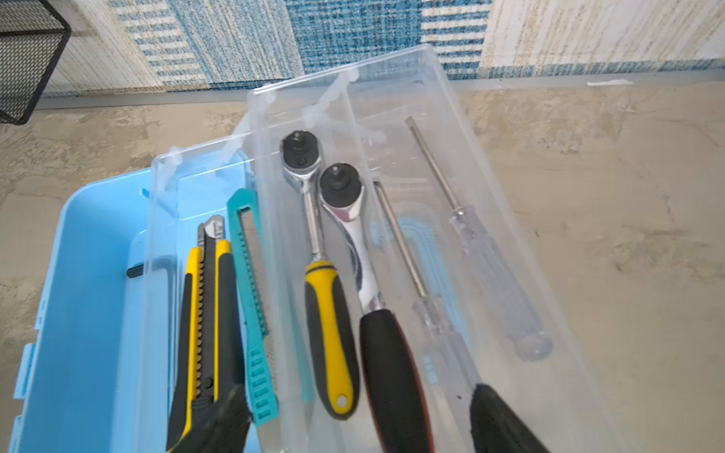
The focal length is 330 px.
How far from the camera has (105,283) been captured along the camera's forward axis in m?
0.288

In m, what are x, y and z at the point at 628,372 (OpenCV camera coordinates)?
(0.189, 0.097, 0.239)

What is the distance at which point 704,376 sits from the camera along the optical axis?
0.233 metres

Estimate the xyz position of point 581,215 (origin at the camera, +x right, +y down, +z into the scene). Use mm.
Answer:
(190, -9, 290)

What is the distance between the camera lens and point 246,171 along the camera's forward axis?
0.267m

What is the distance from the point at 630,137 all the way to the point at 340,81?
0.287 metres

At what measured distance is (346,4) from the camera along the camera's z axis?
0.338m

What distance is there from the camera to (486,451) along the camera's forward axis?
0.085 meters

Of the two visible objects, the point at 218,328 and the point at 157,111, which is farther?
the point at 157,111

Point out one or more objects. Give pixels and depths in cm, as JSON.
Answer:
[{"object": "black-handled ratchet", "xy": [394, 389], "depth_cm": 13.7}]

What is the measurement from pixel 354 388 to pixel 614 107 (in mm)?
362

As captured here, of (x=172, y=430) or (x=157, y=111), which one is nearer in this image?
(x=172, y=430)

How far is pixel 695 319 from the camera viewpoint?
0.815 feet

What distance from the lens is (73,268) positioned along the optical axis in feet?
0.856

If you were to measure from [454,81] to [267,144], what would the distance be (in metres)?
0.277

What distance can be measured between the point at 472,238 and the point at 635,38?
0.343 meters

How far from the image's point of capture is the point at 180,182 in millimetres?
278

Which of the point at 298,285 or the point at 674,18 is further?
the point at 674,18
